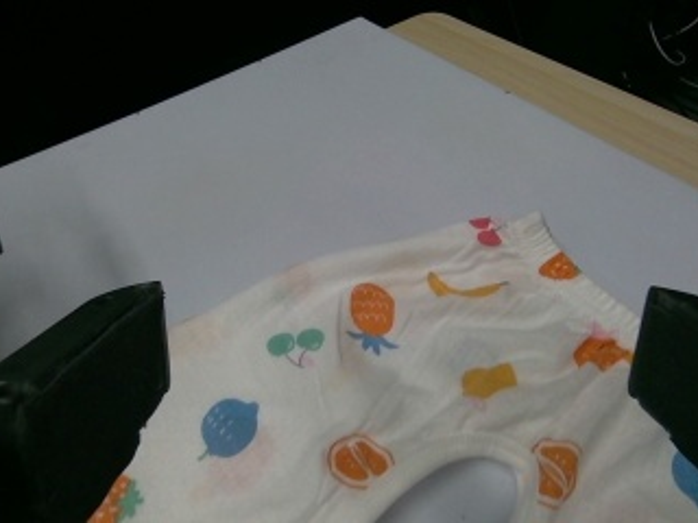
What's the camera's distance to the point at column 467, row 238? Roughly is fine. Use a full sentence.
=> The point at column 467, row 238 lies at roughly 270 mm from the camera.
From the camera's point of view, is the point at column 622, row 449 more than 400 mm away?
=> nope
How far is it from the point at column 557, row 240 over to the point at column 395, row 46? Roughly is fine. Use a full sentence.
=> The distance separating the point at column 557, row 240 and the point at column 395, row 46 is roughly 267 mm.
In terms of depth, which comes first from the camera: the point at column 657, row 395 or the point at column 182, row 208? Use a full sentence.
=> Of the point at column 657, row 395 and the point at column 182, row 208, the camera is closer to the point at column 657, row 395.
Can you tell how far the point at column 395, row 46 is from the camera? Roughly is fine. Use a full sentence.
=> The camera sees the point at column 395, row 46 at a depth of 448 mm.
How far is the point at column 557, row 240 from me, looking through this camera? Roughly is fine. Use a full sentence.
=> From where the picture was taken, the point at column 557, row 240 is about 280 mm away.
